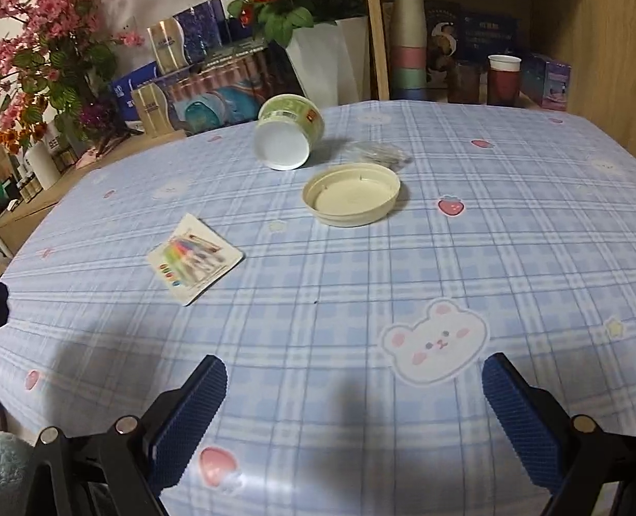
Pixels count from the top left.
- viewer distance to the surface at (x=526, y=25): 20.9 inches
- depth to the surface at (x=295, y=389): 7.0 inches
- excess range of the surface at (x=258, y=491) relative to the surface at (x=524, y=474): 1.1 inches
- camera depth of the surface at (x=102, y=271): 12.3 inches
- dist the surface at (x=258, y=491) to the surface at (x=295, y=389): 2.6 inches
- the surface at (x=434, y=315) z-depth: 7.6 inches
